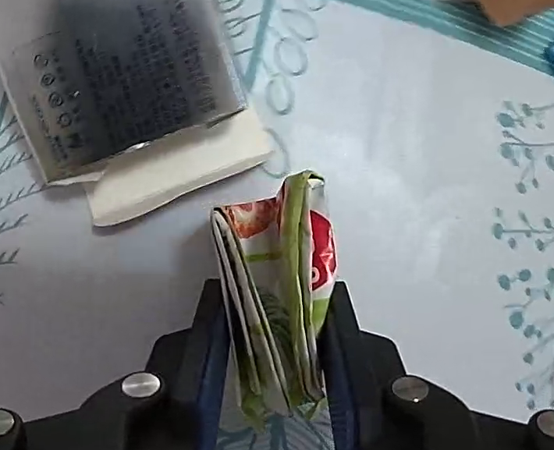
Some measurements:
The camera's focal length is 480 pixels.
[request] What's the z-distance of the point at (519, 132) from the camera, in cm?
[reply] Approximately 14.8 cm
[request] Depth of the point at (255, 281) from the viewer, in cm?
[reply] Approximately 10.9 cm
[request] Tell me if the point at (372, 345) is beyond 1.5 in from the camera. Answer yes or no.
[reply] Yes
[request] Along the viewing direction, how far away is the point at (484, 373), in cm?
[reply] Approximately 14.4 cm
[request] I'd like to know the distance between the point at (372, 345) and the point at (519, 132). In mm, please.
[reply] Approximately 103 mm
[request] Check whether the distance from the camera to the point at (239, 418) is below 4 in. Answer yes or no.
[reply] No
